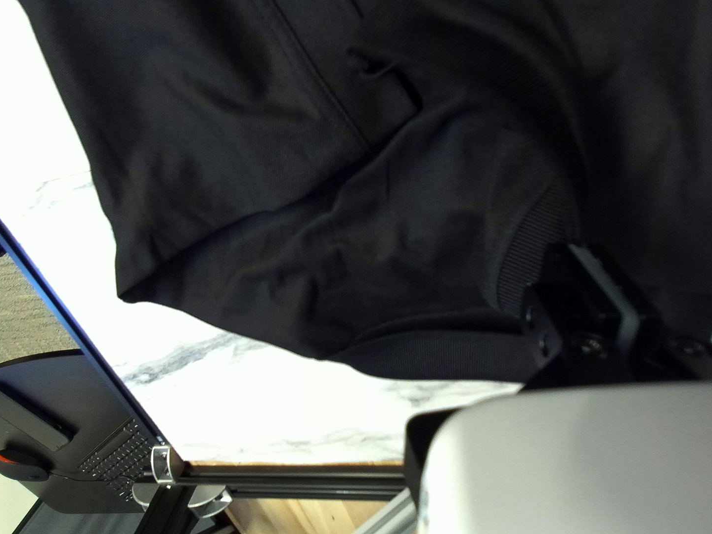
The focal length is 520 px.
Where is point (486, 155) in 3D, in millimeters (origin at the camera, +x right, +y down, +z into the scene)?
(59, -50, 233)

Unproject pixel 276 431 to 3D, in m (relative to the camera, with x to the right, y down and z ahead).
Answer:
(-0.062, 0.128, 0.407)

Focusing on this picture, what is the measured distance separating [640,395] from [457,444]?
1.14 inches

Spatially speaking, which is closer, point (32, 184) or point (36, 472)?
point (32, 184)

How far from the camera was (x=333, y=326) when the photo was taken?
0.963 feet

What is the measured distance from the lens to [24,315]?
72.94 inches

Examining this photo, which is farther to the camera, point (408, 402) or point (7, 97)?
point (408, 402)

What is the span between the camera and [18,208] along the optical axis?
1.064ft

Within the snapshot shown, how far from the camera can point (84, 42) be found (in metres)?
0.237

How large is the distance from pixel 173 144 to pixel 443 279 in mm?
157

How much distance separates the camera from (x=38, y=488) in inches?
39.24

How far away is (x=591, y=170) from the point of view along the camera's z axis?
219 mm

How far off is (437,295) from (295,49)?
145 millimetres

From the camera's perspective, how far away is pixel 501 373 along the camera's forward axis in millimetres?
283

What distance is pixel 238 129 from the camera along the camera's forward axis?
0.235 m

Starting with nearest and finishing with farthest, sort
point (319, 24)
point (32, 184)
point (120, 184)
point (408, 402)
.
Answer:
point (319, 24)
point (120, 184)
point (32, 184)
point (408, 402)
